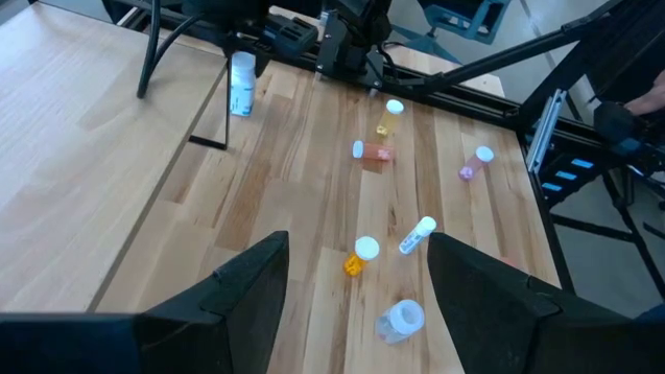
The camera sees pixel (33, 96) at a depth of 27.7cm.
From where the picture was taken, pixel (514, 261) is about 49.3cm away.
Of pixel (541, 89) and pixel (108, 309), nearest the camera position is pixel (108, 309).
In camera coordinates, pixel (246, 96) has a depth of 49.9cm.
